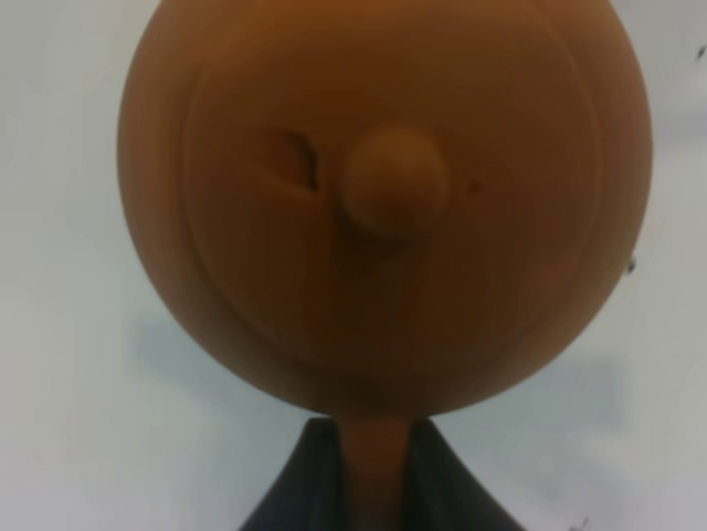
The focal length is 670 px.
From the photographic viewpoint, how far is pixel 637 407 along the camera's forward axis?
240 millimetres

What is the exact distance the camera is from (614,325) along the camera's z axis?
0.803 feet

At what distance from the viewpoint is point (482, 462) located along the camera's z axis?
25.9 cm

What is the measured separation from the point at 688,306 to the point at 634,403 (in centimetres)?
3.9

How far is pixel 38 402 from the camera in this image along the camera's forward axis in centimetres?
36.2

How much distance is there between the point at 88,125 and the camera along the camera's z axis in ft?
1.169

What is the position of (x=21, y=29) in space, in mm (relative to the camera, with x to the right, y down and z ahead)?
(-184, -130, 379)

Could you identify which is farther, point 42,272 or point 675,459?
point 42,272

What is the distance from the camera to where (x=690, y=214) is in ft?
0.782

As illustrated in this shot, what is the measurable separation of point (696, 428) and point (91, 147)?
0.306m

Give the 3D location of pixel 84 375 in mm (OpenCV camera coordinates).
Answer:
(-138, 58, 349)

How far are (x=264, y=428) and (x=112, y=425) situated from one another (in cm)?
9.2

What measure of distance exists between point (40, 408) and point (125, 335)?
6.9 centimetres

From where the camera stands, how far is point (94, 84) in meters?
0.356

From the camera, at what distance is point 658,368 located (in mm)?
238

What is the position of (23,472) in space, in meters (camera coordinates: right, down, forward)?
(-0.175, 0.112, 0.362)

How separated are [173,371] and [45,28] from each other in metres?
0.204

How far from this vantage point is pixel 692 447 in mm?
232

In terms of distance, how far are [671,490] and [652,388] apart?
0.035m

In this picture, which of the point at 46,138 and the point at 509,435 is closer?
the point at 509,435
